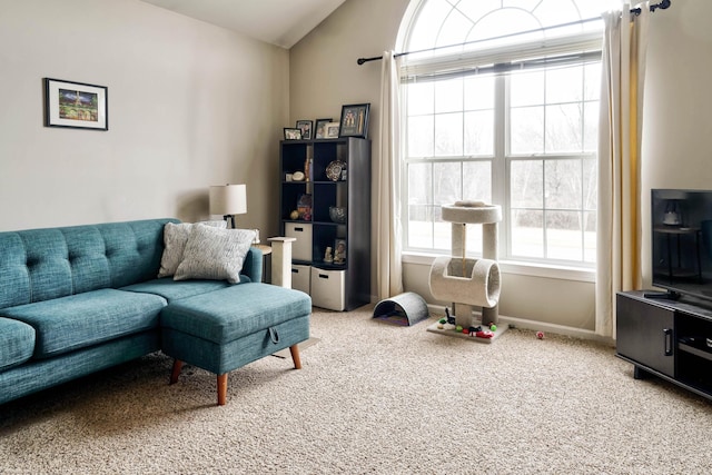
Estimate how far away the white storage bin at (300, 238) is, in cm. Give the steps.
Edges: (298, 222), (298, 261)
Real size ≈ 35.2 cm
Apparent size = 261 - 222 = 39 px
Focal length ≈ 500 px
Depth = focal length × real size / apparent size = 500 × 35.2 / 39 = 451.3 cm
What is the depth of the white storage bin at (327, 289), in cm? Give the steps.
Edges: (327, 270), (327, 309)
Real size ≈ 34.0 cm
Apparent size = 309 - 270 = 39 px
Depth = focal length × real size / apparent size = 500 × 34.0 / 39 = 435.9 cm
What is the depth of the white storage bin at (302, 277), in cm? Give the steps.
Edges: (302, 264), (301, 291)
Real size ≈ 24.4 cm
Apparent size = √((302 - 301)² + (291 - 264)²) = 27 px
Depth = focal length × real size / apparent size = 500 × 24.4 / 27 = 451.9 cm
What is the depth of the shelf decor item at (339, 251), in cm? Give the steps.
Edges: (341, 238), (339, 264)
Real size ≈ 23.2 cm
Apparent size = √((341 - 339)² + (264 - 238)²) = 26 px
Depth = focal length × real size / apparent size = 500 × 23.2 / 26 = 446.2 cm
